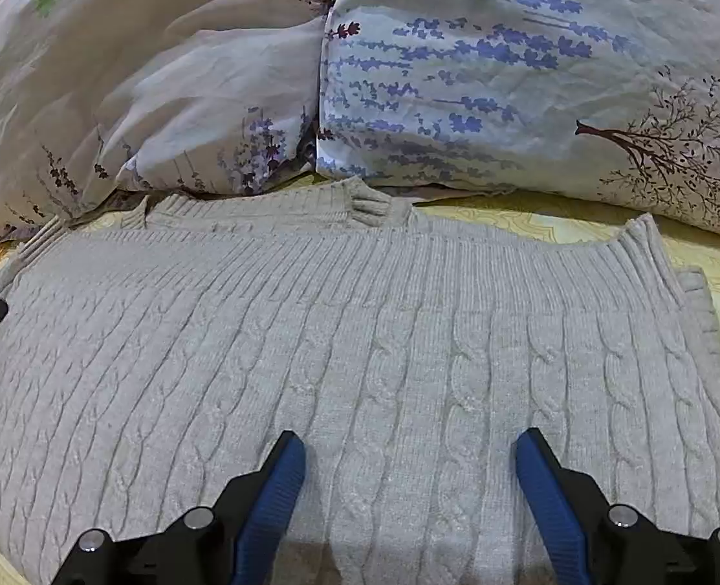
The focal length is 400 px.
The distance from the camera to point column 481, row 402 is 5 in.
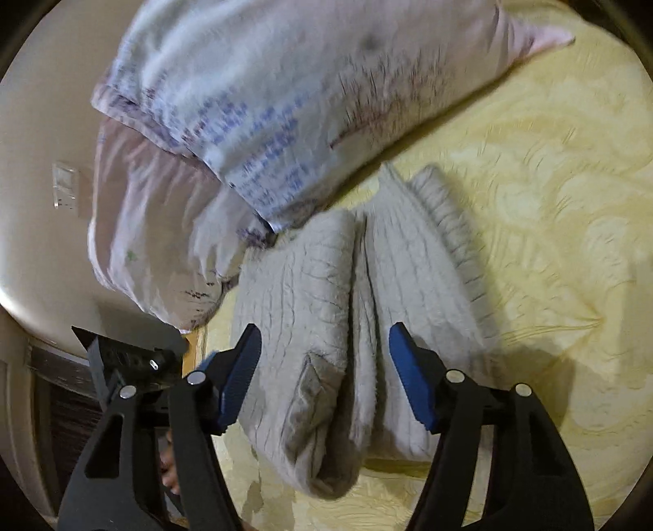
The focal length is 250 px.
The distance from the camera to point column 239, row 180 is 10 in.
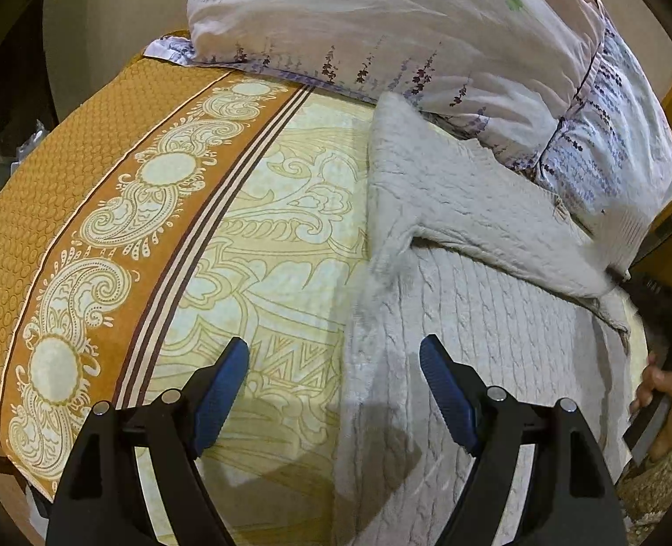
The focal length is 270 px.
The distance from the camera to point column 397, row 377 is 5 in.
